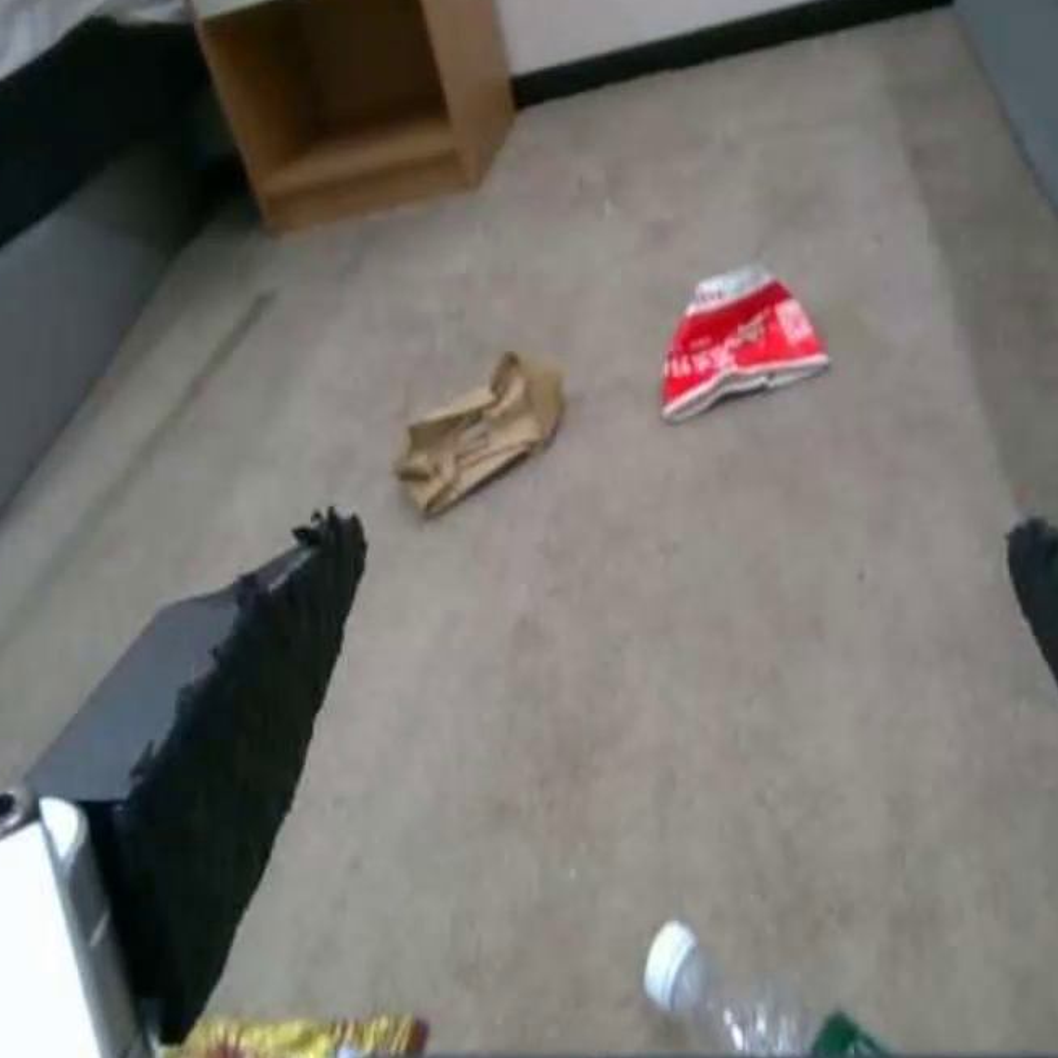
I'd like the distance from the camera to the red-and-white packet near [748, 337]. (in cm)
78.5
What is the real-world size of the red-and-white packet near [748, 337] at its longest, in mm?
146
